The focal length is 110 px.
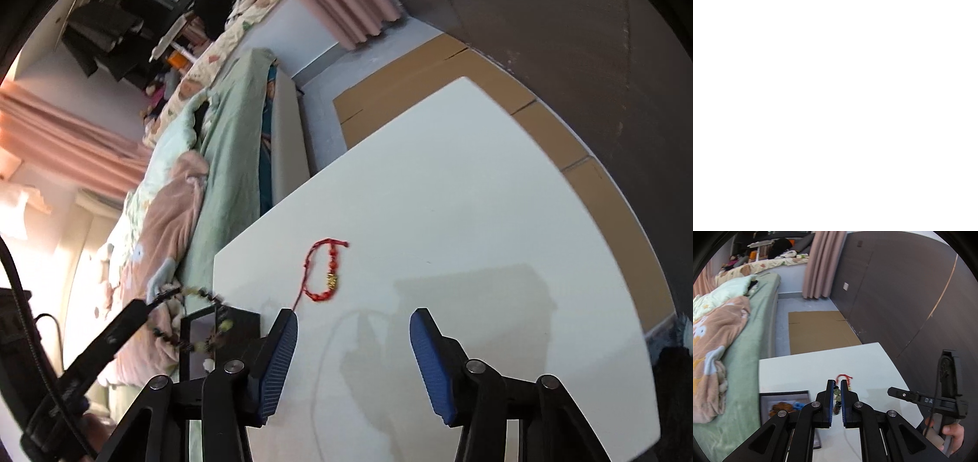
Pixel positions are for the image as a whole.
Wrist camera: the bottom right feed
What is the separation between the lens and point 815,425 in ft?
0.211

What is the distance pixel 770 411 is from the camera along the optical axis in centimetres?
17.2

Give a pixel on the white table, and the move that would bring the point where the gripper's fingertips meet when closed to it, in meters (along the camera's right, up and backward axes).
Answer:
(803,373), offset (-0.086, -0.015, -0.148)

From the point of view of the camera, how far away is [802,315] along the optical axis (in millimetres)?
1178

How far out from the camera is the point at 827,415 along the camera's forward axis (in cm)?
7.0

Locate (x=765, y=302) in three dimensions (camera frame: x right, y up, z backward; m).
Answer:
(-0.409, 0.301, -0.483)

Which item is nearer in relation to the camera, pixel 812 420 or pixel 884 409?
pixel 812 420

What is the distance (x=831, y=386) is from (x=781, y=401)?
14.8 centimetres

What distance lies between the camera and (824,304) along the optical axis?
4.797 ft

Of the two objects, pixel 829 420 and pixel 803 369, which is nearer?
pixel 829 420

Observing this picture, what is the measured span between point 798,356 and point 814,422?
0.263 meters

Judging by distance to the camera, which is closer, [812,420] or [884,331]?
[812,420]

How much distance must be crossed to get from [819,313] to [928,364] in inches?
48.71

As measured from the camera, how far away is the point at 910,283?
479mm

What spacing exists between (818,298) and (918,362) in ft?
5.220

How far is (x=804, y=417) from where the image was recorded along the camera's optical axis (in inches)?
2.48

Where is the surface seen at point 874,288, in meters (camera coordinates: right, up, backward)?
(0.326, 0.573, -0.788)

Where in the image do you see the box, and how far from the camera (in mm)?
[785, 405], 185 mm

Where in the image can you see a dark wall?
[897, 293]

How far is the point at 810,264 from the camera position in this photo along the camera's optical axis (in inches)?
39.16
